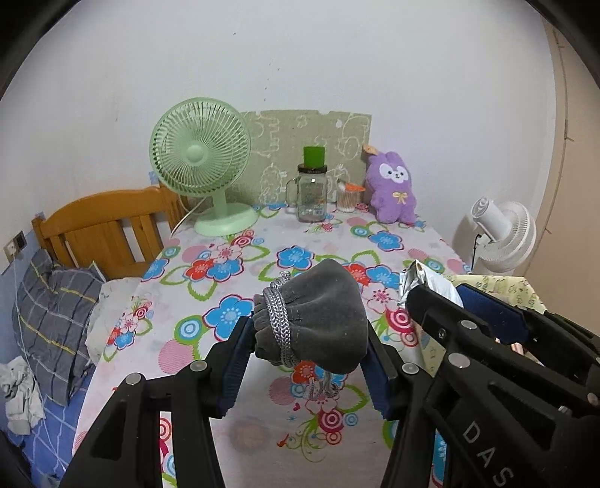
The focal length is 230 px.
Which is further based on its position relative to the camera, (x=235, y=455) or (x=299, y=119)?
(x=299, y=119)

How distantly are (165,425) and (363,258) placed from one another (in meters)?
0.440

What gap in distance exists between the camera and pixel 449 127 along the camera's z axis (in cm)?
56.4

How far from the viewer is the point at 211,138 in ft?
1.204

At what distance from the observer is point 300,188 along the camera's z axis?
0.539 m

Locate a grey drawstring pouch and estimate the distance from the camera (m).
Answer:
[315, 319], 0.099 m

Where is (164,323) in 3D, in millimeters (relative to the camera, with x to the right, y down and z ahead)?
(-219, 97, 312)

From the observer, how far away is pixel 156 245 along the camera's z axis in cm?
69.8

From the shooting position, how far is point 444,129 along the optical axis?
570 millimetres

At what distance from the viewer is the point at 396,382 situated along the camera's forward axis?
0.067m

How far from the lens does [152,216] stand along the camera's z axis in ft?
2.137

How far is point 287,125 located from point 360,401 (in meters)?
0.650

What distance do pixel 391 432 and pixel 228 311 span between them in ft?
0.932

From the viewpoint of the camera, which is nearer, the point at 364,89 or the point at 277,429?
the point at 277,429

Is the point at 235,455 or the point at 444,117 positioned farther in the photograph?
the point at 444,117

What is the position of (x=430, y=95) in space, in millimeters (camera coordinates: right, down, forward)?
(405, -530, 503)

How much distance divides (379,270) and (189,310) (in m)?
0.350

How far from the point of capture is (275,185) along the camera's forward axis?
66.7 centimetres
